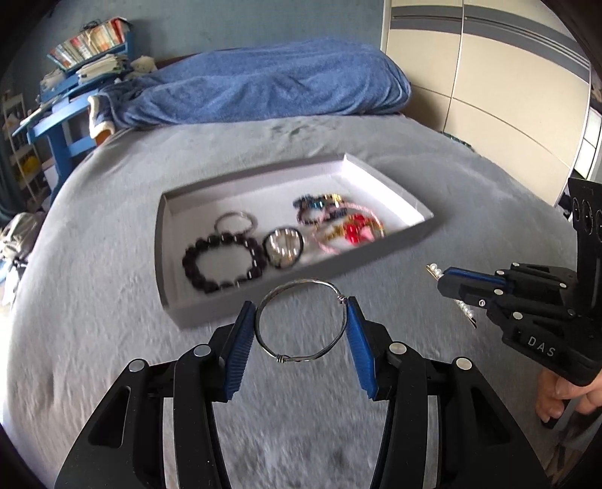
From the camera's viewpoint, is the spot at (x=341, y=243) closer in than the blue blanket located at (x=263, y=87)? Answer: yes
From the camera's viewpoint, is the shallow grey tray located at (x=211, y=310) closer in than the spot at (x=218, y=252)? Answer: yes
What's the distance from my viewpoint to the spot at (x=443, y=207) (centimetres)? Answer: About 32.9cm.
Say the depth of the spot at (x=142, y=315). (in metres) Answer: The spot at (x=142, y=315) sits about 0.173m away.
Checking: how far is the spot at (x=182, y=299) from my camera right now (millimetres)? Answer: Maybe 187mm.
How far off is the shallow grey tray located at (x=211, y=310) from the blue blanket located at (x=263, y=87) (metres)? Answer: Looks like 0.867m.
